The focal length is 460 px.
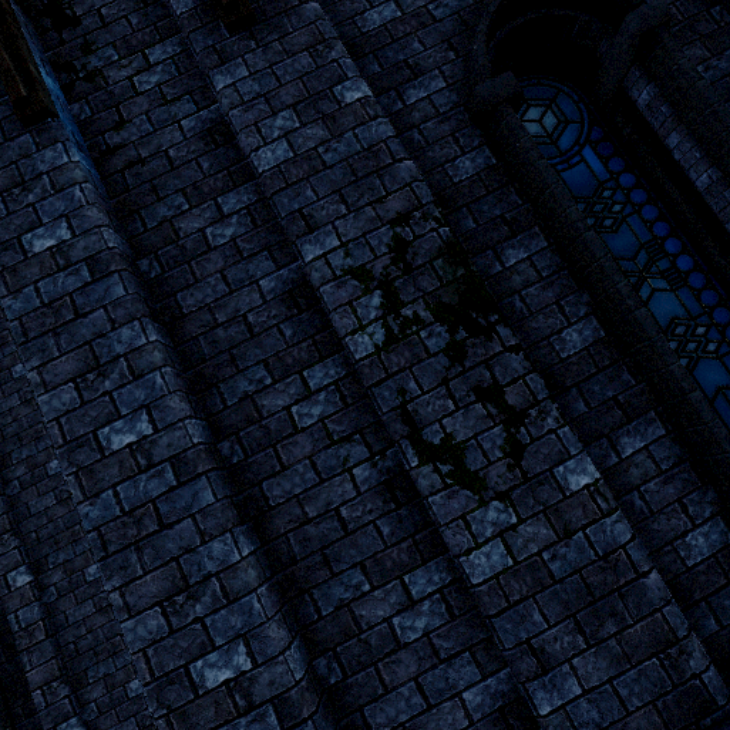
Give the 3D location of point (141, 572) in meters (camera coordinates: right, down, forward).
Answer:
(-1.31, 1.23, 2.69)

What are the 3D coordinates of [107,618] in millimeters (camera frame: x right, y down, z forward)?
(-3246, 3219, 5787)

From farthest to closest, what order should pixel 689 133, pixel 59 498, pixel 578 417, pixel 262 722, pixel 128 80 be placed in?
pixel 59 498
pixel 128 80
pixel 689 133
pixel 578 417
pixel 262 722

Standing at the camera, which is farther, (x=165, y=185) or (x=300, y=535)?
(x=165, y=185)

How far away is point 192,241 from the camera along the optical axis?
3464 mm

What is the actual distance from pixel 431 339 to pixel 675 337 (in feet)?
6.84

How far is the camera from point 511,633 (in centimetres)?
246

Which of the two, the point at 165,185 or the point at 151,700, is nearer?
the point at 151,700

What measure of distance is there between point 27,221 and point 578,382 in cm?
392

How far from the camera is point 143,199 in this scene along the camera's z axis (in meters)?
3.57

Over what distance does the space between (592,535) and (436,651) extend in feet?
3.89

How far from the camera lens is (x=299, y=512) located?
298 centimetres

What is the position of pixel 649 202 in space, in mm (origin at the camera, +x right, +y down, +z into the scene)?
(2358, -1332, 3718)

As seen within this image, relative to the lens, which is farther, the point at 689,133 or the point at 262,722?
the point at 689,133

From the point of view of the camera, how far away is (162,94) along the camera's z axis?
376cm

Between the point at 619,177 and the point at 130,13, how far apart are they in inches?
169

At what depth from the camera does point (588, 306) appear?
123 inches

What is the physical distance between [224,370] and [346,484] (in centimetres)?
117

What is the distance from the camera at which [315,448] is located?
10.0ft

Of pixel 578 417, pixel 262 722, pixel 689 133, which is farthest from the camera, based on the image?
pixel 689 133

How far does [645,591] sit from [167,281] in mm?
3677

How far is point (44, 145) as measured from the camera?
3388 millimetres

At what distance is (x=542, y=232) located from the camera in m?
3.26
